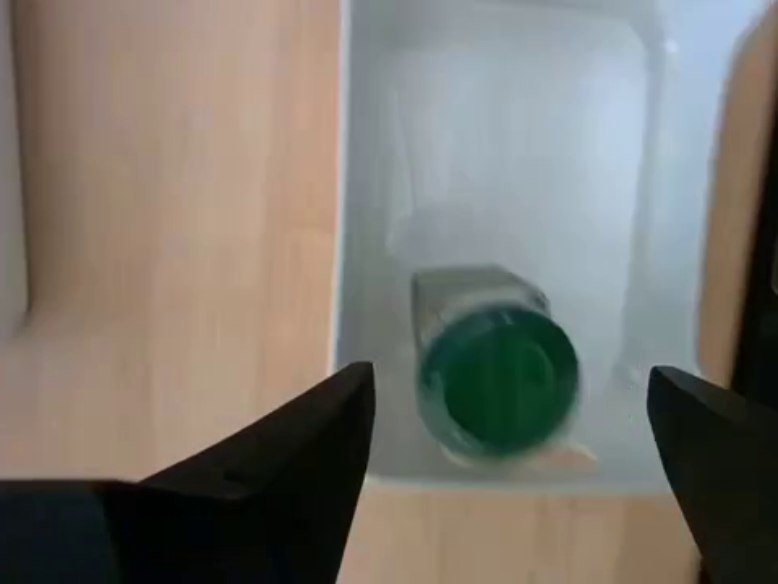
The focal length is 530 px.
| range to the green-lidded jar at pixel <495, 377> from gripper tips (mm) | 28 |
